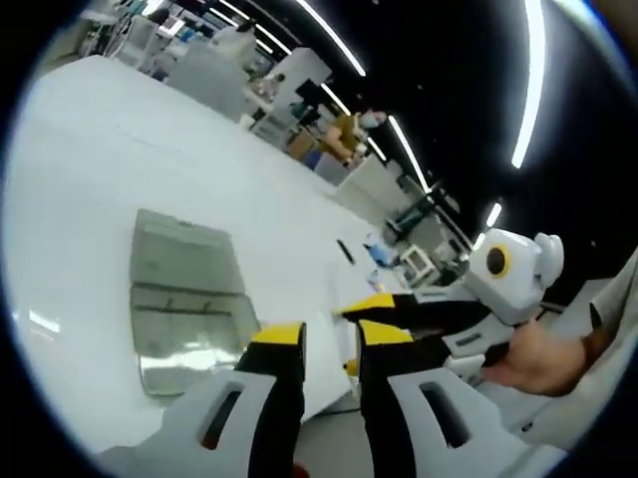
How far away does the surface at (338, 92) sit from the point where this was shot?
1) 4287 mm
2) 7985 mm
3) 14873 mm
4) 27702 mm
1
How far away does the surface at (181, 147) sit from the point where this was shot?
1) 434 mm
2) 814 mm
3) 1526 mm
1
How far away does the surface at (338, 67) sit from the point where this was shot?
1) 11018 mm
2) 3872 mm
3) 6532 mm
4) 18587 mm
2
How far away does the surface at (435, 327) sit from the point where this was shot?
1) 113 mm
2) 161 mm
2
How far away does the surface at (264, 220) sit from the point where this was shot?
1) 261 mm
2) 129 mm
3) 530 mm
3
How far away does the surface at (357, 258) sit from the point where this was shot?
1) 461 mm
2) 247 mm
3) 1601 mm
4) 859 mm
4
